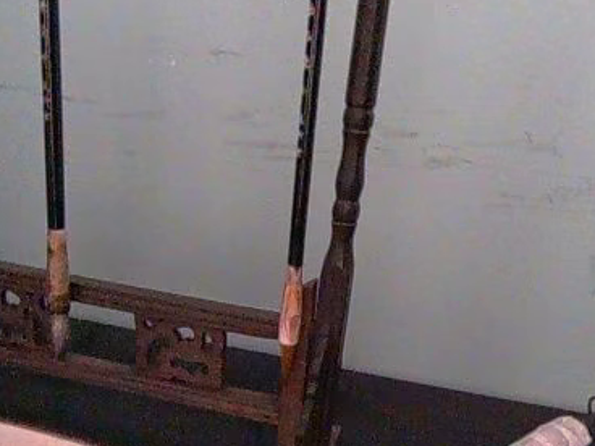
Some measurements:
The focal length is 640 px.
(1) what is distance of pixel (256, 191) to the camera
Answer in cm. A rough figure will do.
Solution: 47 cm
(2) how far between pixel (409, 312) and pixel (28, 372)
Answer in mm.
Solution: 263 mm
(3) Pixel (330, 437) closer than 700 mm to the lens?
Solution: yes
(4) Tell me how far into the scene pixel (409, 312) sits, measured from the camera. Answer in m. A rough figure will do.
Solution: 0.46 m
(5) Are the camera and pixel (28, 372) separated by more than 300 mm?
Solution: yes
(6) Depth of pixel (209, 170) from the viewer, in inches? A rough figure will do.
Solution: 19 in
